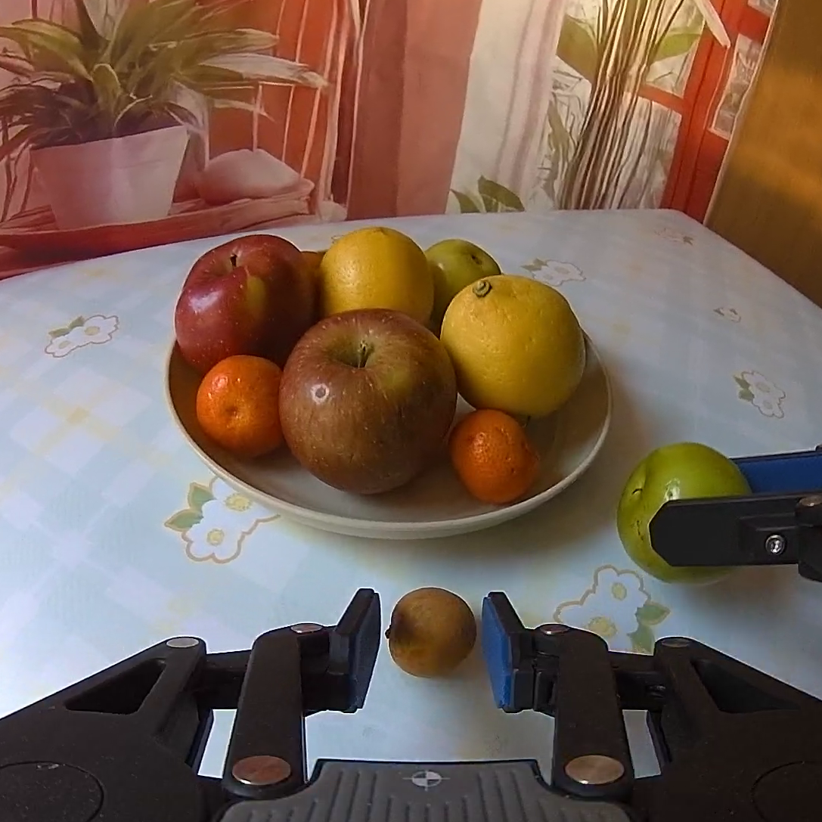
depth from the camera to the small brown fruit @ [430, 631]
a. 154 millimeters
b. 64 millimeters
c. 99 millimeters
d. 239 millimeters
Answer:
a
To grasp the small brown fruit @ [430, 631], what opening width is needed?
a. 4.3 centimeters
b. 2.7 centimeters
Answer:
b
